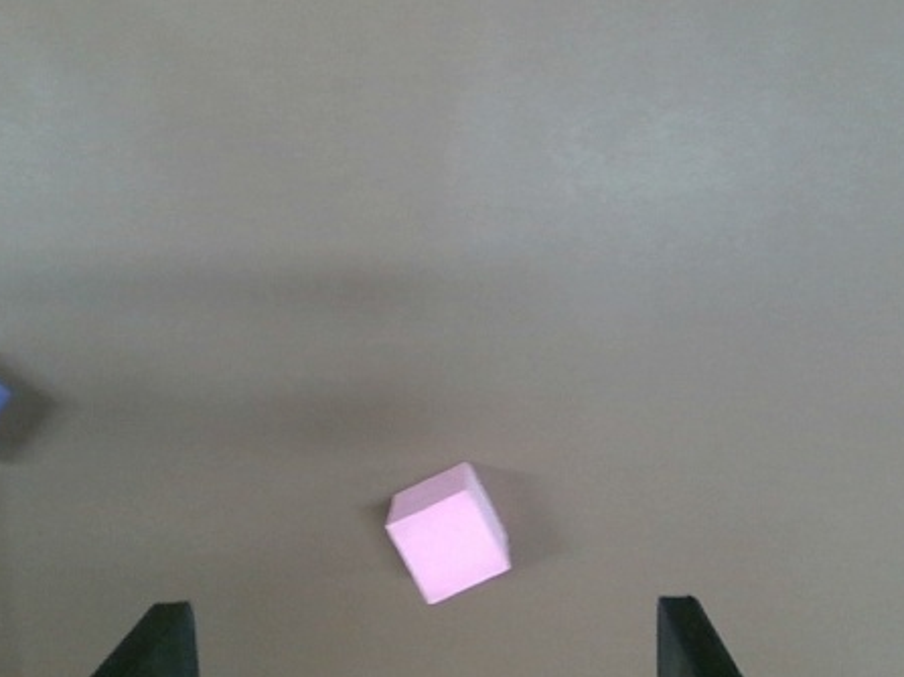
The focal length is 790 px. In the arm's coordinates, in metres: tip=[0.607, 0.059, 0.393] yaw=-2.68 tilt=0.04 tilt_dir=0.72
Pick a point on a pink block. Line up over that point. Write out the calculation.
Pink block: at (442, 523)
Spot straight below the gripper: (484, 336)
Error right in the image ≈ -0.027 m
Error up in the image ≈ -0.114 m
Image right, in the arm's axes = (cos(yaw), sin(yaw)) = (cos(-2.68), sin(-2.68)) = (-0.895, -0.445)
Image up, in the arm's axes = (-sin(yaw), cos(yaw)) = (0.445, -0.895)
Move = error right × image right + error up × image up = -0.027 × (-0.895, -0.445) + (-0.114) × (0.445, -0.895) = (-0.027, 0.114) m
Target = tip + move = (0.607, 0.059) + (-0.027, 0.114) = (0.580, 0.173) m
Distance to move = √((-0.027)² + 0.114²) = 0.117 m
Lined up to begin with (within 0.02 m)? 0.117 ≥ 0.02, so no
